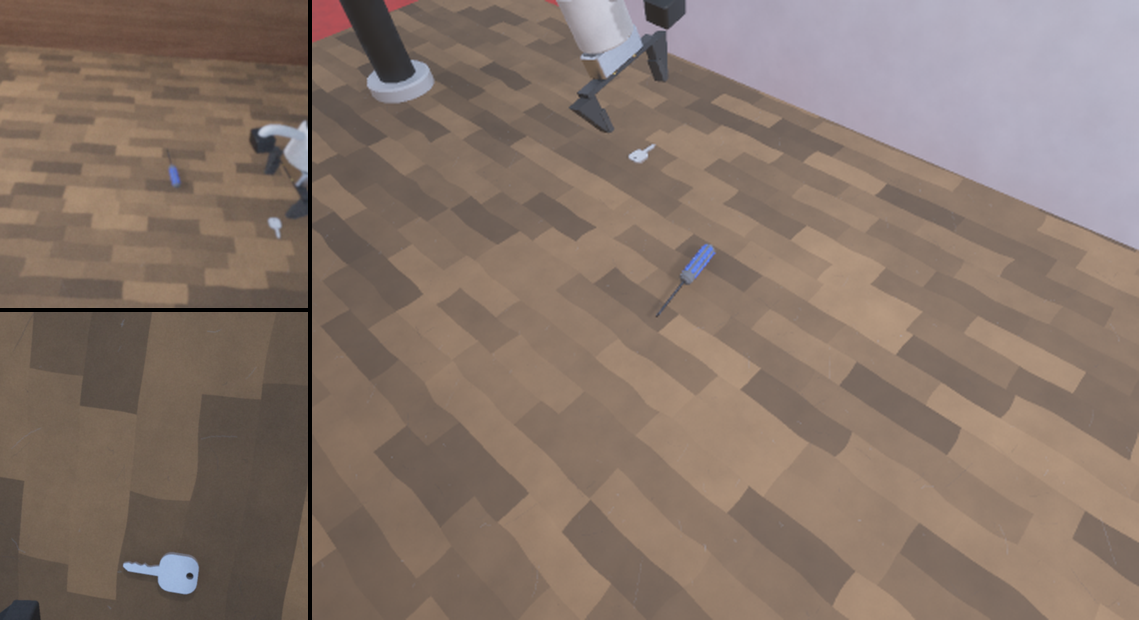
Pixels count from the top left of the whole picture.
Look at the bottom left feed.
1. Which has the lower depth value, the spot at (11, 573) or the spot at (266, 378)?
the spot at (266, 378)
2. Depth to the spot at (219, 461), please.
197 mm
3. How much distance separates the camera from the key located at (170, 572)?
205 mm
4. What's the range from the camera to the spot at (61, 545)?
216 mm
